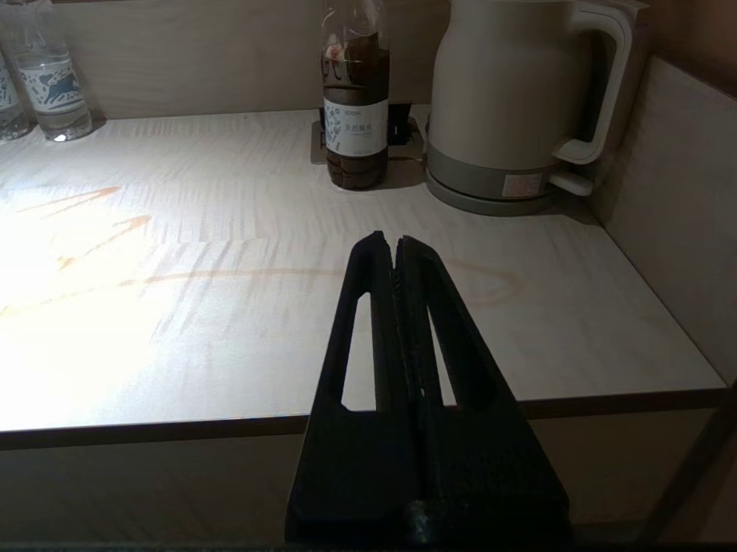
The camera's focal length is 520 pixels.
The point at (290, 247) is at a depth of 473 mm.
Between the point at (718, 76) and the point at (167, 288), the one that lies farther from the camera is the point at (167, 288).
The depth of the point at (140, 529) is 393 mm.
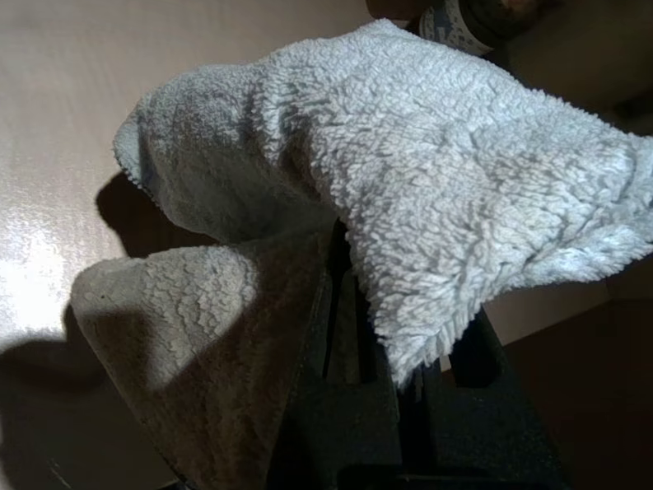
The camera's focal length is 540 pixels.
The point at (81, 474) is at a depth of 355 mm.
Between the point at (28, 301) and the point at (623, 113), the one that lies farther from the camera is the point at (623, 113).
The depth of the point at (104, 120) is 389 mm.
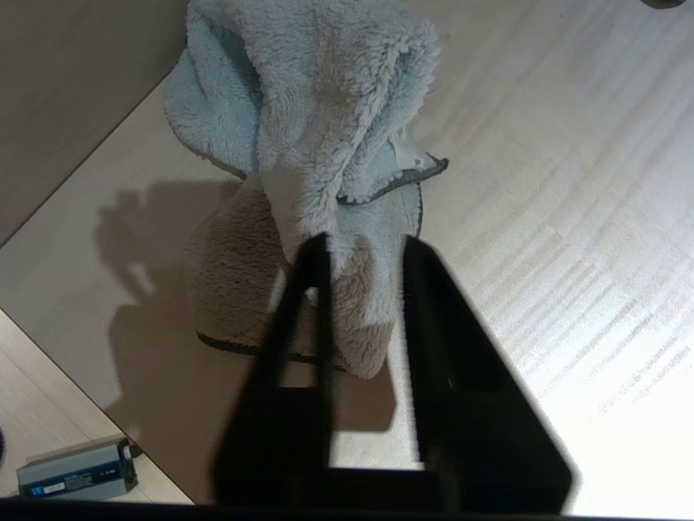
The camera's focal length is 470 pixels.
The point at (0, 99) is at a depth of 163 mm.
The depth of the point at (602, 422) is 215 mm.
